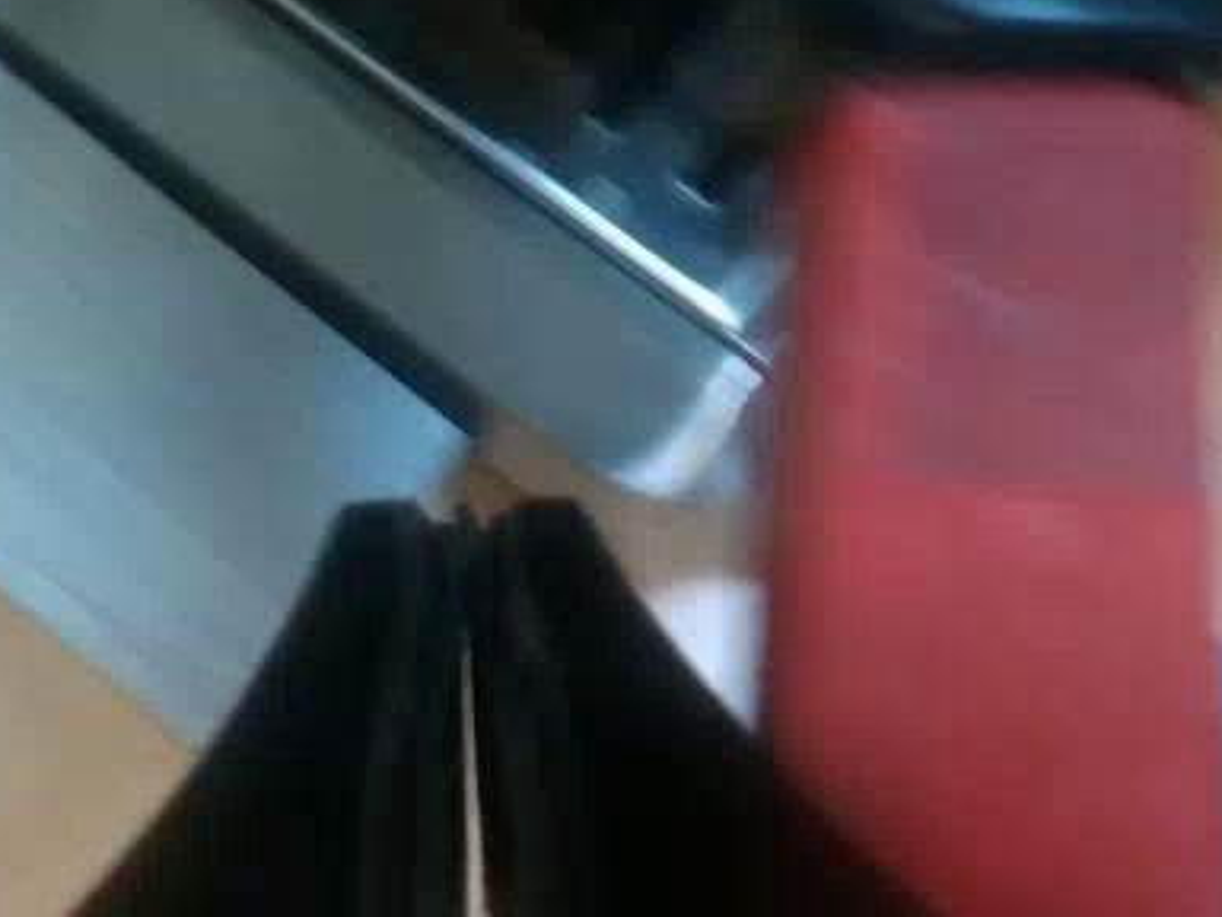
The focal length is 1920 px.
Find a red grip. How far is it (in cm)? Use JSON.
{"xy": [988, 444], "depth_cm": 9.2}
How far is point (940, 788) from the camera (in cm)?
8.8
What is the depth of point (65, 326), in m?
0.24
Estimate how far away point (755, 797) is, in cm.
8.2
